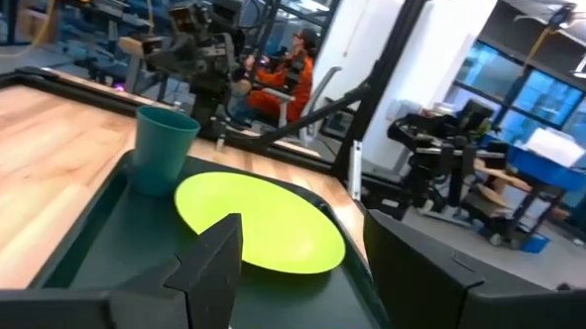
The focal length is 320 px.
1. To get my fingers lined up with the cup, which way and how far do I move sideways?
Left: 14.7 centimeters.
2. If I'm looking through this camera, how far away is the cup?
Approx. 41.3 centimeters.
